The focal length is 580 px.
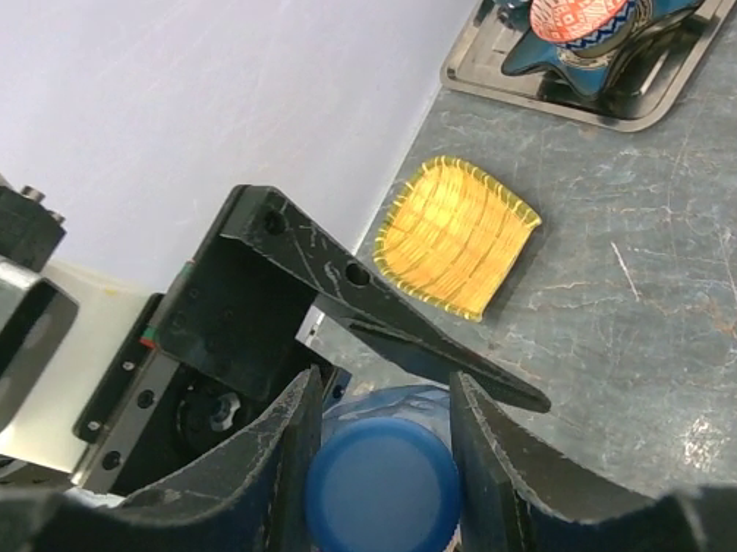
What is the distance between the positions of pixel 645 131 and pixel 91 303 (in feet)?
1.794

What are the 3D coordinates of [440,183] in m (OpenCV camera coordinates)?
(0.089, -0.114, 0.712)

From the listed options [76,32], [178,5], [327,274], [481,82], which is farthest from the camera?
[481,82]

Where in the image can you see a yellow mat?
(454, 237)

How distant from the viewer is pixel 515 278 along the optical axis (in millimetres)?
611

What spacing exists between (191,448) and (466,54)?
723 millimetres

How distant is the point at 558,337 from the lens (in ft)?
1.807

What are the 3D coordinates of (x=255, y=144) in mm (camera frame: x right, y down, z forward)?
(-145, -170, 758)

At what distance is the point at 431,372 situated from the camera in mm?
214

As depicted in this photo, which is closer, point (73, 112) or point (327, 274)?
point (327, 274)

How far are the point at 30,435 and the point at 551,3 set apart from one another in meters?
0.649

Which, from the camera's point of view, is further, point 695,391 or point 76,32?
point 76,32

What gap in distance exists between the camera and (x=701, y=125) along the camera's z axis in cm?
52.0

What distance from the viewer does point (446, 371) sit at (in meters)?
0.207

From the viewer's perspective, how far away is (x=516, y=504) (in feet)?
0.225

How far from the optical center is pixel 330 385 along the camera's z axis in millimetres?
237

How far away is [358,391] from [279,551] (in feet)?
2.121

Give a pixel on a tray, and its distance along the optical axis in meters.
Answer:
[633,76], 0.587 meters

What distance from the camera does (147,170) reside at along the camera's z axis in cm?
69.5
